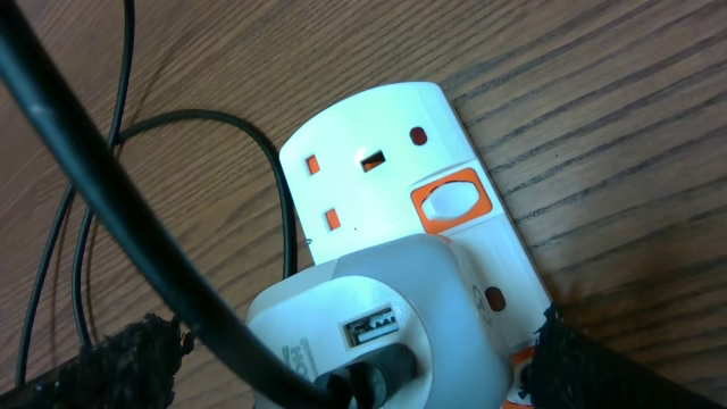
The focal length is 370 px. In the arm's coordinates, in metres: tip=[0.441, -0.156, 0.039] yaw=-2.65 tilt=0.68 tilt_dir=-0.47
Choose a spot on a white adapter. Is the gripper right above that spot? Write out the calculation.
White adapter: at (443, 294)
Spot straight below the gripper: (359, 338)
Error right in the picture ≈ 0.024 m
Error up in the picture ≈ 0.013 m
Picture right, in the arm's axes = (cos(yaw), sin(yaw)) = (cos(-2.65), sin(-2.65)) = (-0.882, -0.472)
Picture up, in the arm's axes = (-sin(yaw), cos(yaw)) = (0.472, -0.882)
Move = error right × picture right + error up × picture up = 0.024 × (-0.882, -0.472) + 0.013 × (0.472, -0.882) = (-0.015, -0.023) m
Goal = tip + move = (0.441, -0.156) + (-0.015, -0.023) = (0.426, -0.179) m
Length of the move = √((-0.015)² + (-0.023)²) = 0.027 m
Lined up (within 0.02 m)? 0.027 ≥ 0.02, so no
